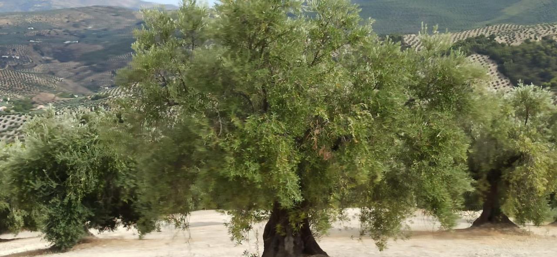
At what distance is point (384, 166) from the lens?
536 inches

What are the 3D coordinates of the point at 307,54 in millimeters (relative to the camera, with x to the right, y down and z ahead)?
(804, -2067, 13938)

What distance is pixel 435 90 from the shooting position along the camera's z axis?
14.5 meters

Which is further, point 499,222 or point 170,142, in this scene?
point 499,222

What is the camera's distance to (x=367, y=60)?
13.9 meters

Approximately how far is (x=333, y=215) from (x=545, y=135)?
14.9 meters

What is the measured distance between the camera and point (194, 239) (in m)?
28.6

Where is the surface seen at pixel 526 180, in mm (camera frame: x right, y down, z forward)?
(10980, 2309, 22188)

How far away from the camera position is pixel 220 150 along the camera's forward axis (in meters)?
12.6

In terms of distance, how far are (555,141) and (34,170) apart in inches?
988

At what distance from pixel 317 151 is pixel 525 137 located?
46.3ft

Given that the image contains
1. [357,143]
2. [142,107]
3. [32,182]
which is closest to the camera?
[357,143]

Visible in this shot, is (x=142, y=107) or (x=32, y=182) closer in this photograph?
(x=142, y=107)

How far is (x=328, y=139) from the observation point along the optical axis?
12.6 metres

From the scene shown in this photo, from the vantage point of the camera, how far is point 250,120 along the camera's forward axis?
1192 cm

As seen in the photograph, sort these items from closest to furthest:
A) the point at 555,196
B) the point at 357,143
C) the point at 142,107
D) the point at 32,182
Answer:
the point at 357,143
the point at 142,107
the point at 32,182
the point at 555,196

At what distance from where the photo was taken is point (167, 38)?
15.4 metres

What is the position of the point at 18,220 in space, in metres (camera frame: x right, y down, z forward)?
(-19.00, 6.74, 36.66)

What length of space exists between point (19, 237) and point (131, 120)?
31.6m

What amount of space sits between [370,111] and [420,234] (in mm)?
16955

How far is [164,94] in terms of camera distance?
14.5m

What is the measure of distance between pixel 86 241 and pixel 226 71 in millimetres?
17130
